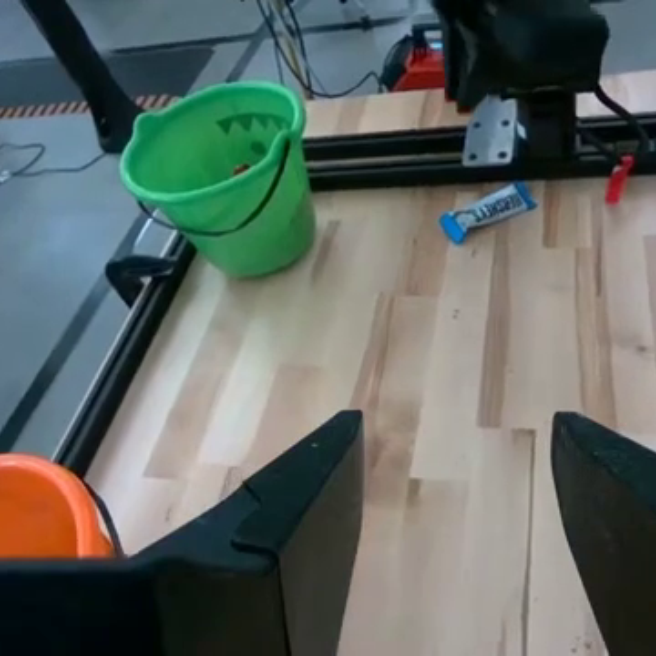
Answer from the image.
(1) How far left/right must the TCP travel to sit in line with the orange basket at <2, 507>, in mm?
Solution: 257 millimeters left
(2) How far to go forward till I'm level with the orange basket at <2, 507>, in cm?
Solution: 20.2 centimeters
